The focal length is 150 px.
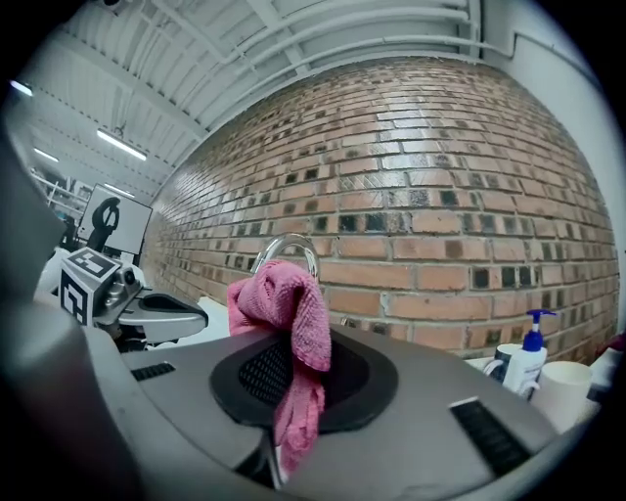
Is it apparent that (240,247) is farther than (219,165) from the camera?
No

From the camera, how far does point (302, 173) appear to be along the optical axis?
0.465 m

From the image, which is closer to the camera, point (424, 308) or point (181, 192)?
point (424, 308)

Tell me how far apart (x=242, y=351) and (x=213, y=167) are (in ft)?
4.017

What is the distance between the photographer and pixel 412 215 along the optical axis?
293 mm

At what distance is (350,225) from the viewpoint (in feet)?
1.160

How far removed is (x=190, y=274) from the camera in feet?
2.165

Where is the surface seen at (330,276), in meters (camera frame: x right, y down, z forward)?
(0.050, 0.067, 0.346)

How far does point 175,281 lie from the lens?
74.9 cm

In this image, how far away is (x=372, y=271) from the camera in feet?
1.009

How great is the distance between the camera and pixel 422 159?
30.5cm

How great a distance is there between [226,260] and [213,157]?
101.3 cm

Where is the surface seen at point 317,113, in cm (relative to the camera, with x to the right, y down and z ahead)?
(3.8, -62.3, 53.6)

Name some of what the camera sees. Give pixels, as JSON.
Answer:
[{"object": "ribbed white ceiling", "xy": [323, 40]}]

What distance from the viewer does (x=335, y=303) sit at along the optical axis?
0.325m

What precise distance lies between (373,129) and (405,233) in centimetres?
37.6

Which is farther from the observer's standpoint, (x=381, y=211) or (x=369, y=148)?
(x=369, y=148)

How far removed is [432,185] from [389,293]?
0.282 metres
